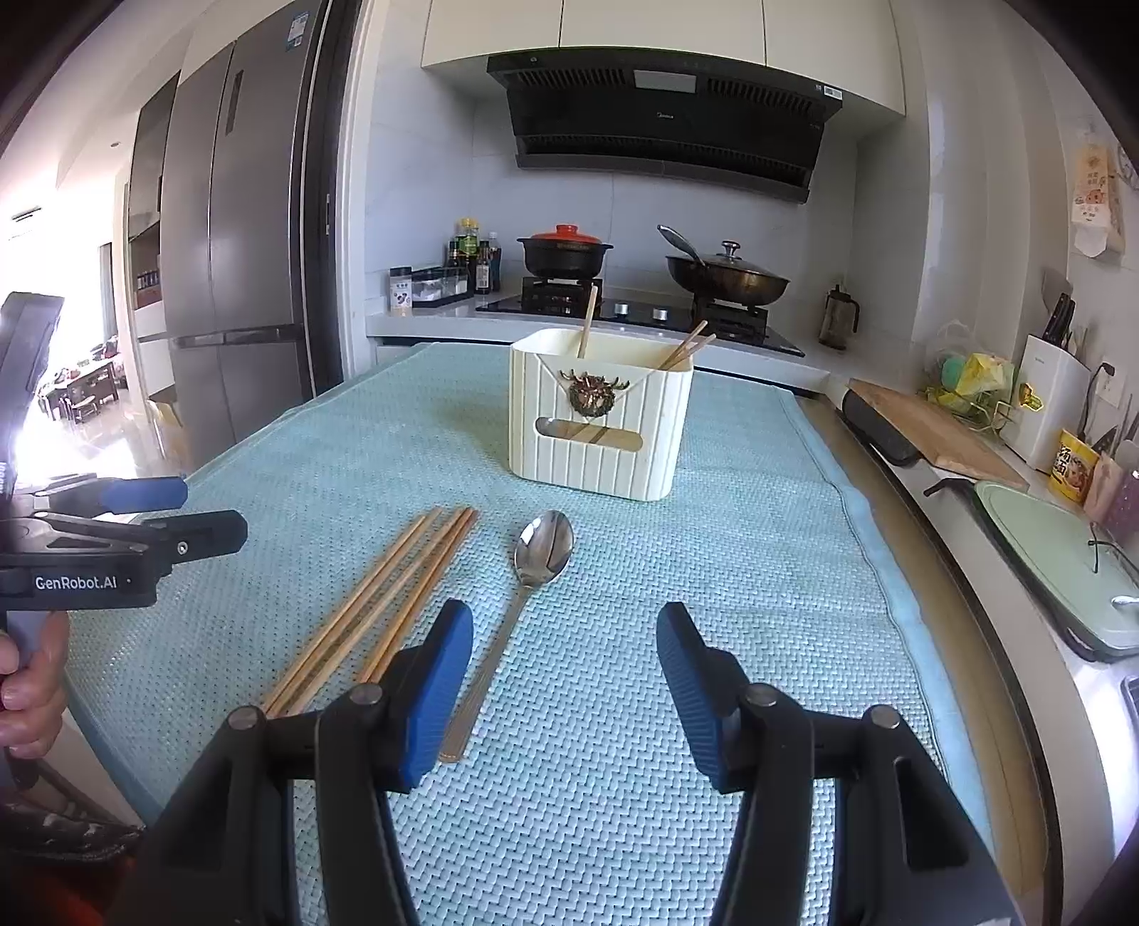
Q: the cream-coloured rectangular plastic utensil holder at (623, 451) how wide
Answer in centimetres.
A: ~15.1 centimetres.
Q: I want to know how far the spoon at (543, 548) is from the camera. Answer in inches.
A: ~12.1 inches.
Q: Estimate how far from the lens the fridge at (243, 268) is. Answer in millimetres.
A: ~822 millimetres.
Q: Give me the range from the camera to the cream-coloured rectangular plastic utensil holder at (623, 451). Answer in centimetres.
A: ~37.3 centimetres.
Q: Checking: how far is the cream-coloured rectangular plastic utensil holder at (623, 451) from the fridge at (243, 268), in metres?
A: ~1.160 metres.
